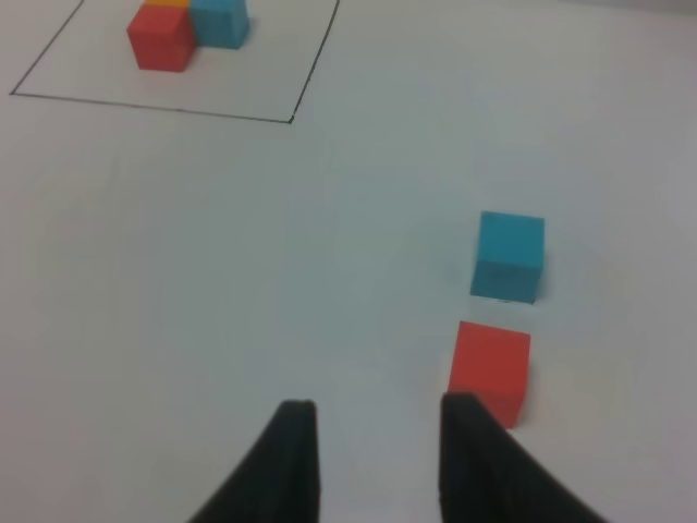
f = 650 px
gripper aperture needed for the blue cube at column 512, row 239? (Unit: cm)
The breadth of the blue cube at column 512, row 239 is about 4.0 centimetres.
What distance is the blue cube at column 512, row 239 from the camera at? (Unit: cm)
The estimated depth of the blue cube at column 512, row 239 from the camera is 41.0 centimetres.
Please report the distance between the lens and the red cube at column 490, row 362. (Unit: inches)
The distance from the camera to the red cube at column 490, row 362 is 14.0 inches.
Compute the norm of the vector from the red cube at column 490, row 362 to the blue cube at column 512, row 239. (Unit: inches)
From the red cube at column 490, row 362 to the blue cube at column 512, row 239 it is 3.6 inches.
